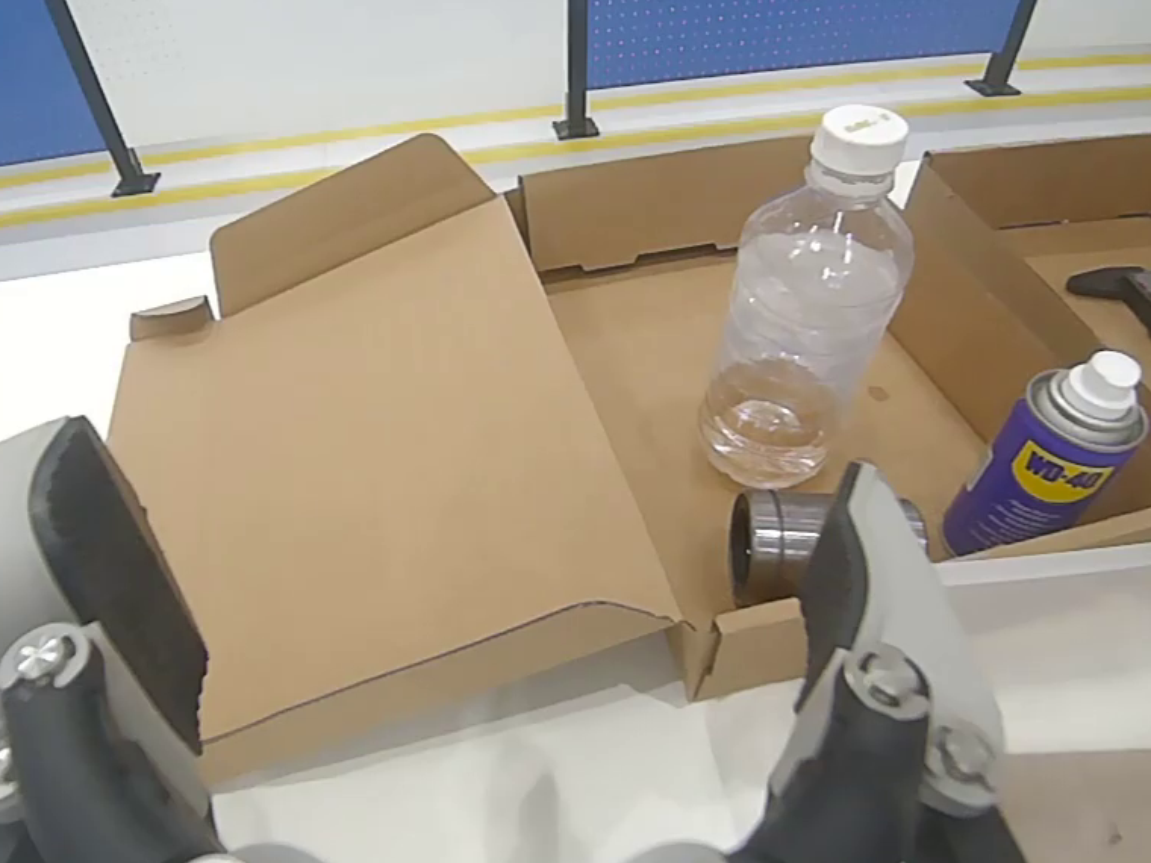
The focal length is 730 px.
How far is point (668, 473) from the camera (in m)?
0.382
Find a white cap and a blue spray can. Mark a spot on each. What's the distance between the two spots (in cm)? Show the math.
White cap: at (860, 138), depth ≈ 24.6 cm
Blue spray can: at (1076, 421), depth ≈ 26.3 cm
Difference in the image plane ≈ 13.4 cm
Depth difference = 26.3 - 24.6 = 1.7 cm
Total distance = √(difference in the image plane² + depth difference²) = √(13.4² + 1.7²) = 13.5 cm
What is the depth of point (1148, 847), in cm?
24.7
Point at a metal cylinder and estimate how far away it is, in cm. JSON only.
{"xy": [773, 527], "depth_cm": 29.7}
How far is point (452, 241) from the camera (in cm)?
44.2
